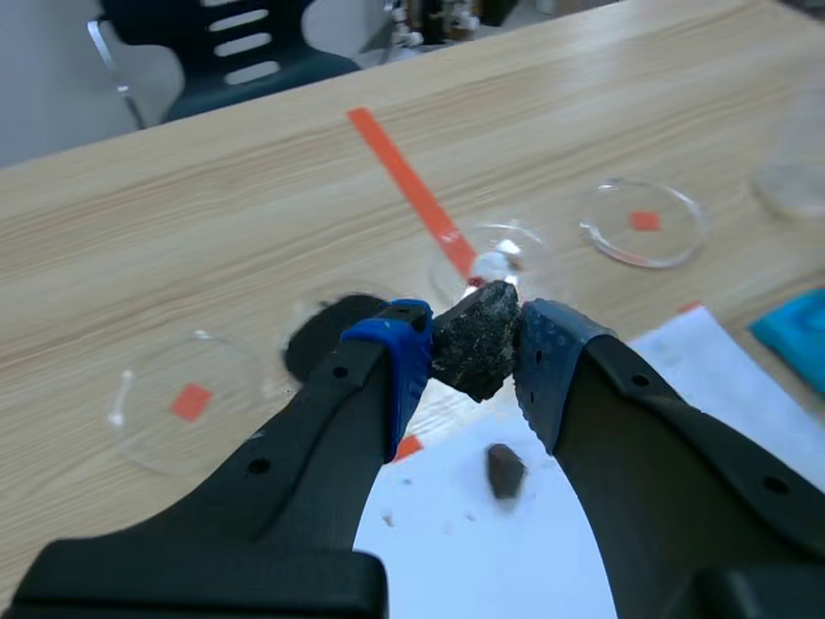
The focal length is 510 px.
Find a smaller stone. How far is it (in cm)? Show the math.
Location: (504, 468)
Endpoints: (505, 445), (505, 501)
Size in the image = 501 - 445 = 56 px
Real size ≈ 2.9 cm
Distance from the camera = focal length × real size / size in the image = 510 × 2.9 / 56 = 26.4 cm
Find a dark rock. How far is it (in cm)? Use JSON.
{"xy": [475, 339], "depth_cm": 14.8}
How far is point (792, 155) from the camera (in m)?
0.371
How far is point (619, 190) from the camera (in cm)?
40.5
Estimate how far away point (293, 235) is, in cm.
37.9
